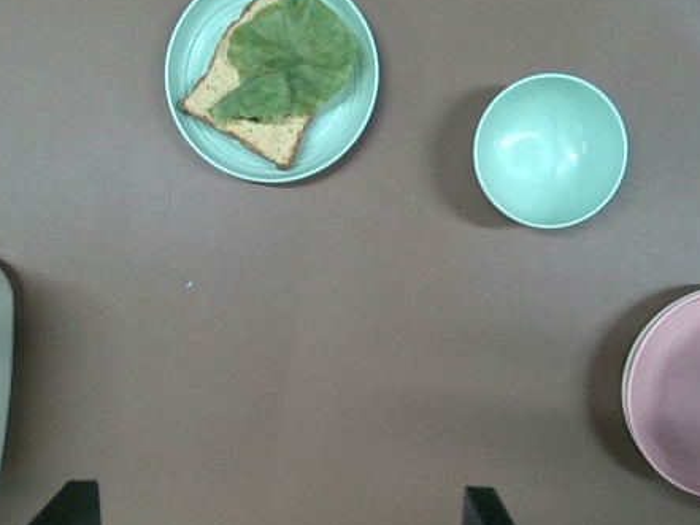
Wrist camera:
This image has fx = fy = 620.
<question>Estimate, in the real 3D scene, the distance from the surface at (62, 3) to the surface at (653, 462). Use m.</question>
<answer>0.712</answer>
<question>Distance of the surface at (596, 243) from the lens in m?</question>
<answer>0.608</answer>
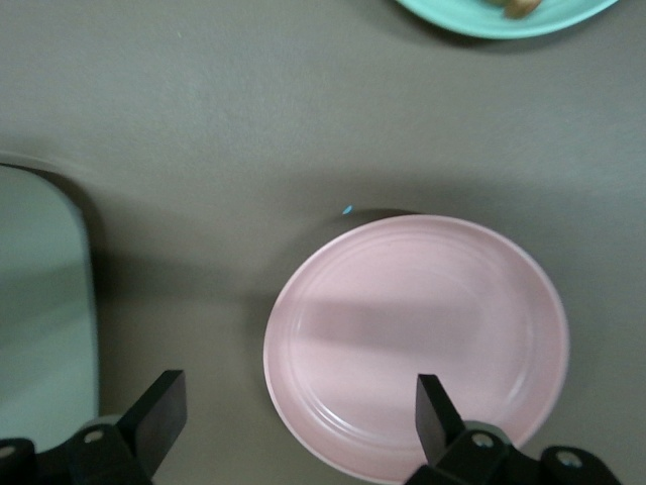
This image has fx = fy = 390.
<question>Estimate, in the real 3D scene, the distance from the surface at (375, 471) to the surface at (417, 41). Use m.</question>
<answer>0.296</answer>
<question>Distance of the surface at (375, 471) from the lens in m?</question>
<answer>0.289</answer>
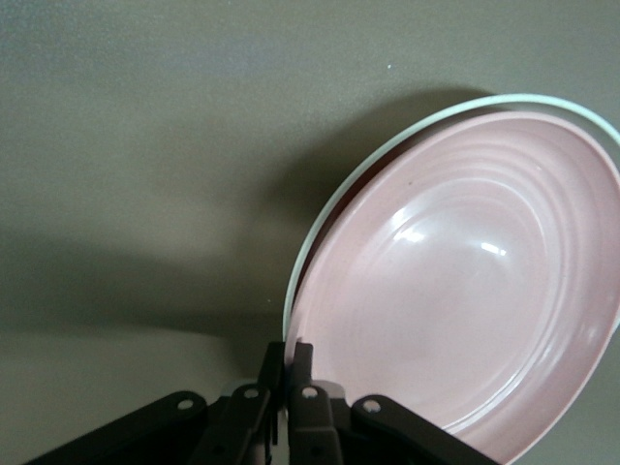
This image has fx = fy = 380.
<question>Estimate, in the real 3D scene, the distance from the surface at (513, 169) to the surface at (277, 95). Use m.</question>
<answer>0.110</answer>
<question>Distance of the surface at (513, 169) from the lens in m?</question>
<answer>0.169</answer>
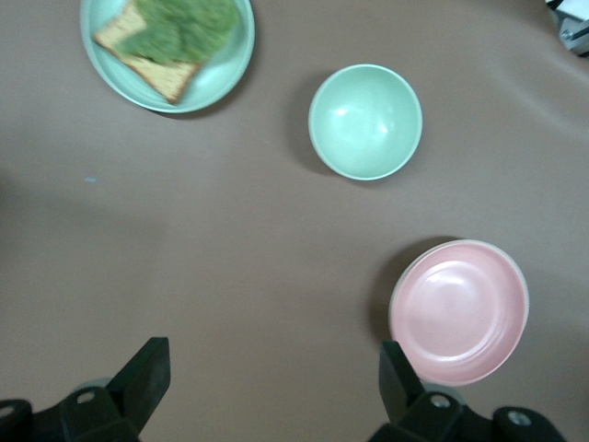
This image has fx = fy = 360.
<question>Estimate, in the real 3D scene, the distance from the surface at (500, 208) to the surface at (18, 392). Use m.</question>
<answer>0.711</answer>
<question>Distance of the surface at (336, 84) from the lens in m?</question>
<answer>0.430</answer>
